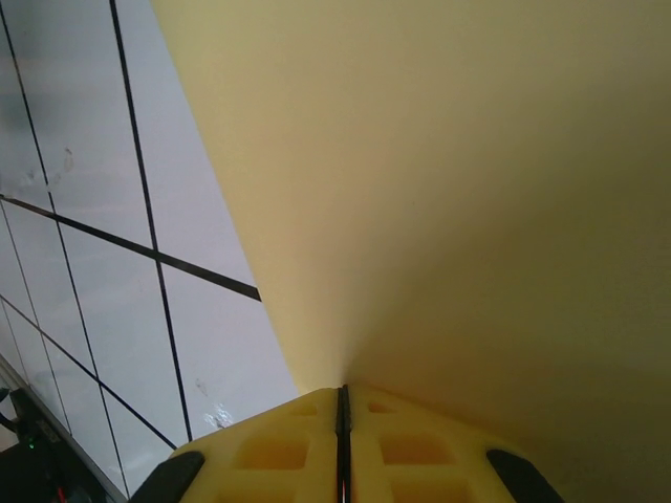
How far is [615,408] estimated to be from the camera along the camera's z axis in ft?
0.21

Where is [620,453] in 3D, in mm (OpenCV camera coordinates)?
(46, 32, 66)

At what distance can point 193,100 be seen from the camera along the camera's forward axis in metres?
0.11

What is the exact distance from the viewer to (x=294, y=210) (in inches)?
3.87

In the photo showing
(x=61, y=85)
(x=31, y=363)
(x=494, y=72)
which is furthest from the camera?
(x=31, y=363)

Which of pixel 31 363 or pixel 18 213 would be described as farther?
pixel 31 363

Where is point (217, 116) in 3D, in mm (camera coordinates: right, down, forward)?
(-30, -36, 107)

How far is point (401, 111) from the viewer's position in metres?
0.07

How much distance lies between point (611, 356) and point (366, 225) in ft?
0.16

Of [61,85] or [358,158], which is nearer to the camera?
[358,158]

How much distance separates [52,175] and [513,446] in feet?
0.71

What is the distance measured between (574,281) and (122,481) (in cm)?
31.8

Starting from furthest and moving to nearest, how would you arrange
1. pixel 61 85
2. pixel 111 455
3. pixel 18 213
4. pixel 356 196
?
pixel 111 455, pixel 18 213, pixel 61 85, pixel 356 196

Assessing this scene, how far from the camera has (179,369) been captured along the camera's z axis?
0.544ft

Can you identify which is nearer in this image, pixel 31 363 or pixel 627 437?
pixel 627 437

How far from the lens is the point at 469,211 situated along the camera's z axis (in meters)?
0.07

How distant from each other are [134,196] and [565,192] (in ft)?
0.45

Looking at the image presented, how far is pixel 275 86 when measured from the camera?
0.09 m

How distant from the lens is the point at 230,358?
0.14m

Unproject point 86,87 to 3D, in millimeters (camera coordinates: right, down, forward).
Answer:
(-90, -61, 148)

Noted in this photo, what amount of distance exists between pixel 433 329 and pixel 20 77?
0.705 ft

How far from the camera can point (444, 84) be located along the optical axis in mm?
68

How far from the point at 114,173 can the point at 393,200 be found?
12.1 cm
